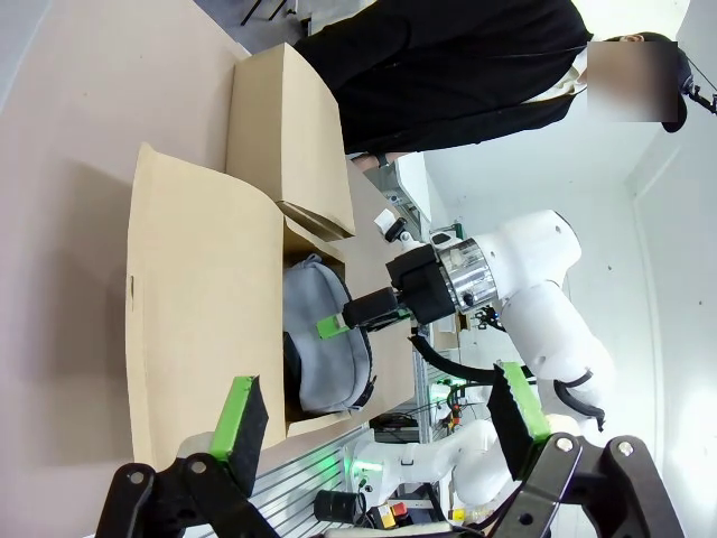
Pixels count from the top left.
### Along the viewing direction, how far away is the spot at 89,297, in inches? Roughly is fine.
11 inches.

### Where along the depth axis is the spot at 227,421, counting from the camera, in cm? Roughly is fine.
11 centimeters.

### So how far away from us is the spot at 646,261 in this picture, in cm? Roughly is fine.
287 centimeters.

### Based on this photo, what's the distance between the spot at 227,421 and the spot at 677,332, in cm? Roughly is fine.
343 centimeters.

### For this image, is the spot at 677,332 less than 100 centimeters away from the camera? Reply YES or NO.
NO.

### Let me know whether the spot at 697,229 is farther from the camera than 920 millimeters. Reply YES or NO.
YES.

